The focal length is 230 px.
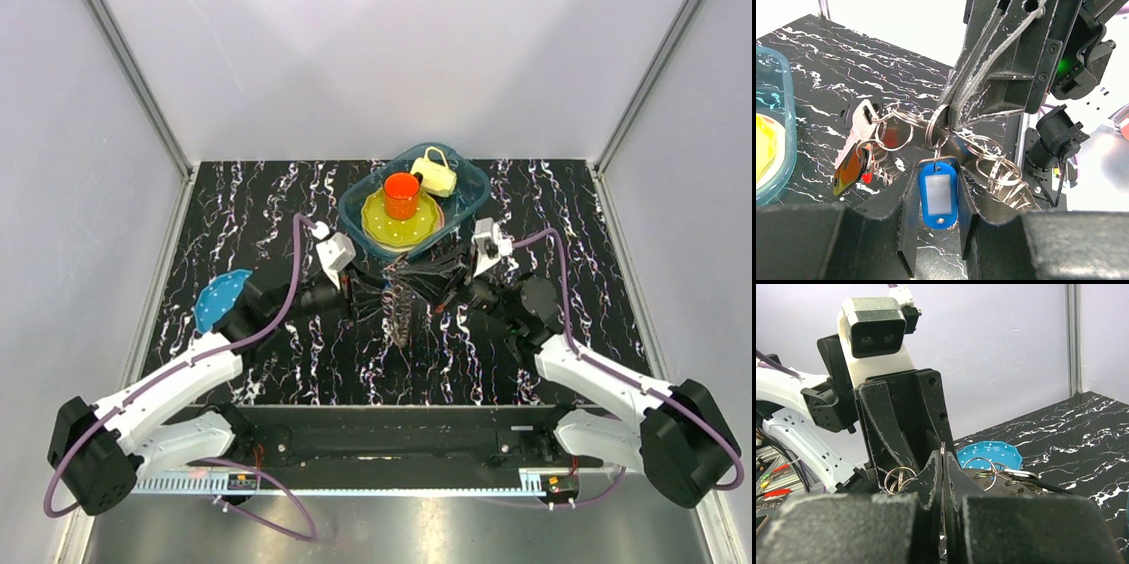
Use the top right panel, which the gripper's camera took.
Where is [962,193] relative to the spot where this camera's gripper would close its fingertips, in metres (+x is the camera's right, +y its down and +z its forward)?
(0.010, 0.003, -0.048)

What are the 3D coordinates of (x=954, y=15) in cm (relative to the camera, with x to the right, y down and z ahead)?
(3.2, -36.2, 64.6)

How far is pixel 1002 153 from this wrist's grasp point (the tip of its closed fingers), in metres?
0.404

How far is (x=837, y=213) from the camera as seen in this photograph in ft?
0.118

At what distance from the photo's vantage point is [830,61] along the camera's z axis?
1.988 ft

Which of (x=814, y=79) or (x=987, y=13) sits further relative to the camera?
(x=814, y=79)

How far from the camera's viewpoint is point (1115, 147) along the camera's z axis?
25.12 inches

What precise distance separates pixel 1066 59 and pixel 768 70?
2.048ft

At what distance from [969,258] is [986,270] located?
0.011 metres

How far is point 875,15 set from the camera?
721 millimetres

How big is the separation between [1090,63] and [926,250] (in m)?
0.346

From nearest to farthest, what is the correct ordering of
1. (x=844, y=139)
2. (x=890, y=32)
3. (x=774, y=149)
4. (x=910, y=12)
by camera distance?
1. (x=774, y=149)
2. (x=844, y=139)
3. (x=910, y=12)
4. (x=890, y=32)

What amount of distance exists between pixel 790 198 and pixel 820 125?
16.4cm

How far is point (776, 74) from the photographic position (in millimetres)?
533

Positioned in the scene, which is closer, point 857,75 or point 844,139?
point 844,139

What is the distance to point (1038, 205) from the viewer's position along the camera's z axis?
46.2 cm

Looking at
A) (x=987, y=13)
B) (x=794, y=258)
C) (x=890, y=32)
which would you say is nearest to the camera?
(x=794, y=258)

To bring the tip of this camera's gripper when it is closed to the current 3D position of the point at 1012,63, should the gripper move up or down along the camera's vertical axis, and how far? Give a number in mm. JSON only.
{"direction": "up", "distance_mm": 71}

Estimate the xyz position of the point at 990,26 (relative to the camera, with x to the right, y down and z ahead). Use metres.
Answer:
(0.026, -0.063, 0.124)

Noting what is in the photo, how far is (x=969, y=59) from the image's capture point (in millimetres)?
115

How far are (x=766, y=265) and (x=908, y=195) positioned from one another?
6.2 centimetres

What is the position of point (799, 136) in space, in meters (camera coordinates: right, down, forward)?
(-0.286, -0.011, 0.447)

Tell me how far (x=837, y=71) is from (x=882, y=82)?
0.120m

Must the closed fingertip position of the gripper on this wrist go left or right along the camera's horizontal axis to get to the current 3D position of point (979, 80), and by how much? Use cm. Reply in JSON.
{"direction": "right", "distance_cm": 2.0}

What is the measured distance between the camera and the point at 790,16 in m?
0.676

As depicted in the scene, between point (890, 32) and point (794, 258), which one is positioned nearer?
point (794, 258)

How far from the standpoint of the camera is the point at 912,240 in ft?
0.335
